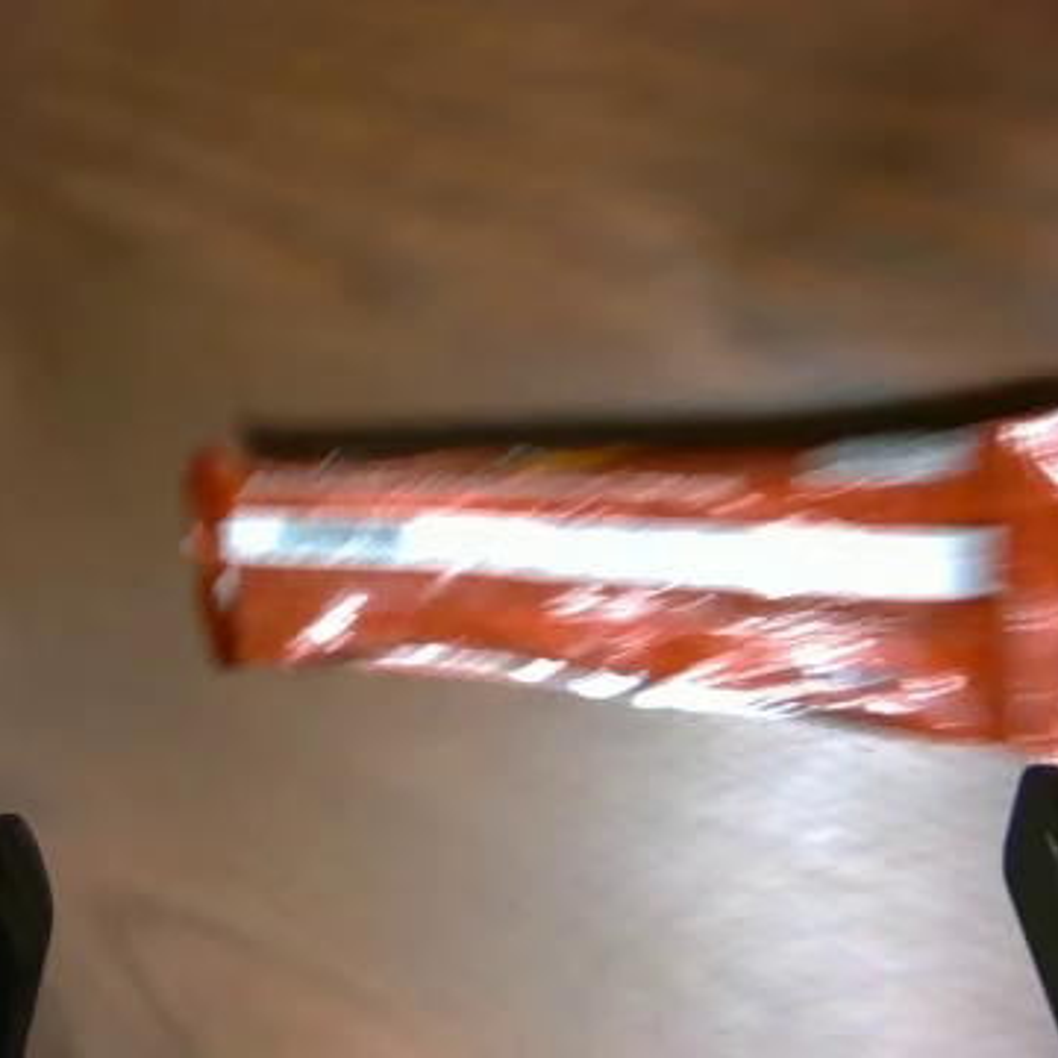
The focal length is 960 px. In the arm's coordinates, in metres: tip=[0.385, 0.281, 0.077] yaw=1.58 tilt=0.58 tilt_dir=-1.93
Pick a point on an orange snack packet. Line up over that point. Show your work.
Orange snack packet: pixel (856, 577)
Spot straight below the gripper: (739, 652)
Offset right in the image ≈ 0.017 m
Offset up in the image ≈ 0.016 m
Image right, in the arm's axes = (cos(yaw), sin(yaw)) = (cos(1.58), sin(1.58)) = (-0.009, 1.000)
Image up, in the arm's axes = (-sin(yaw), cos(yaw)) = (-1.000, -0.009)
Move = offset right × image right + offset up × image up = 0.017 × (-0.009, 1.000) + 0.016 × (-1.000, -0.009) = (-0.016, 0.017) m
New position = tip + move = (0.385, 0.281) + (-0.016, 0.017) = (0.369, 0.298) m
Distance to move = √((-0.016)² + 0.017²) = 0.023 m
Lined up before the move (within 0.02 m)? 0.023 ≥ 0.02, so no
